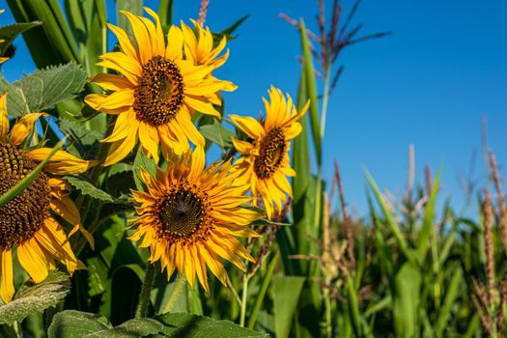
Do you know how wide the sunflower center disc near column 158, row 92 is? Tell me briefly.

Maybe 0.063 m.

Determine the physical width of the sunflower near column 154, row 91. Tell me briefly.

0.143 m wide.

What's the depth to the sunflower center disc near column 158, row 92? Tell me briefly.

Close to 0.896 m.

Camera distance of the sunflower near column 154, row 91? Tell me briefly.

The depth is 0.895 m.

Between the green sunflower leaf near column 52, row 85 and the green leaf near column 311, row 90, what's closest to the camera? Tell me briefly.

Going with the green sunflower leaf.

